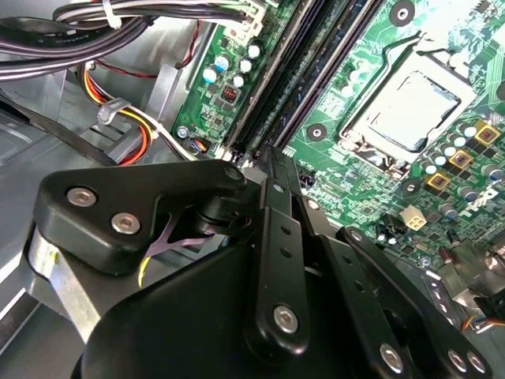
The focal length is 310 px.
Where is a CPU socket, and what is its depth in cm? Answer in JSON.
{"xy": [418, 95], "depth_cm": 17.2}
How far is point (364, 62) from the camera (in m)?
0.17
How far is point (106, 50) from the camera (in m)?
0.13
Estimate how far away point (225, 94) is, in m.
0.18
